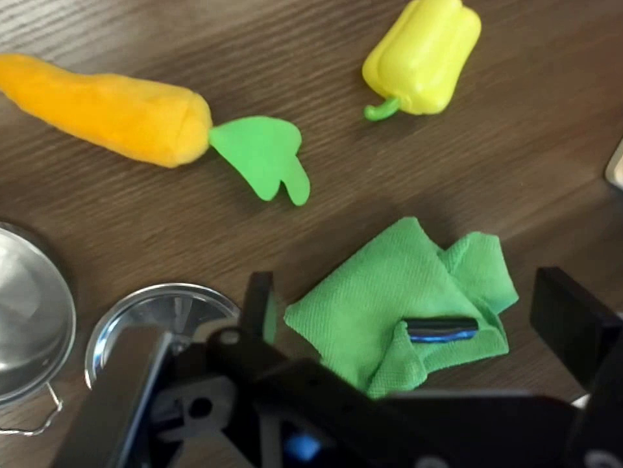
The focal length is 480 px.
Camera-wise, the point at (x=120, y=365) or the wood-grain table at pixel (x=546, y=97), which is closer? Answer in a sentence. In the depth comparison of the point at (x=120, y=365) and the wood-grain table at pixel (x=546, y=97), the closer one is the point at (x=120, y=365).
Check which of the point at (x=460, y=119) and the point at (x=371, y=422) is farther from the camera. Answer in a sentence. Between the point at (x=460, y=119) and the point at (x=371, y=422), the greater distance from the camera belongs to the point at (x=460, y=119).
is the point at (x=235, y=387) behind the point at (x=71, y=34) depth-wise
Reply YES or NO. NO
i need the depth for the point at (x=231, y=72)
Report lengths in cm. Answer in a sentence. The photo places the point at (x=231, y=72) at a depth of 26.1 cm.
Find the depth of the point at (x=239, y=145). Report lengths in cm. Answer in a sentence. The distance between the lens and the point at (x=239, y=145) is 24.2 cm.
